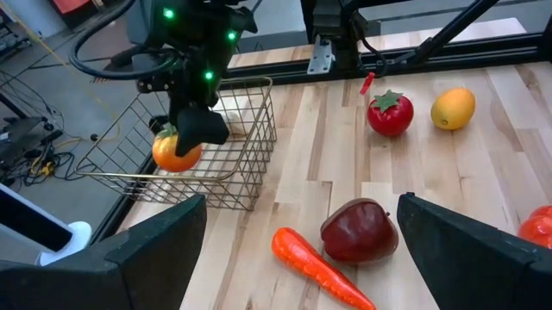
### If a tool sweeps the dark red apple @ x=357, y=231 rightward in the camera image, does the dark red apple @ x=357, y=231 get closer to the red tomato @ x=536, y=228?
Yes

### If this photo were mirrored horizontally, would the orange carrot @ x=294, y=251 appear to the right or left of the red tomato @ x=536, y=228?
Right

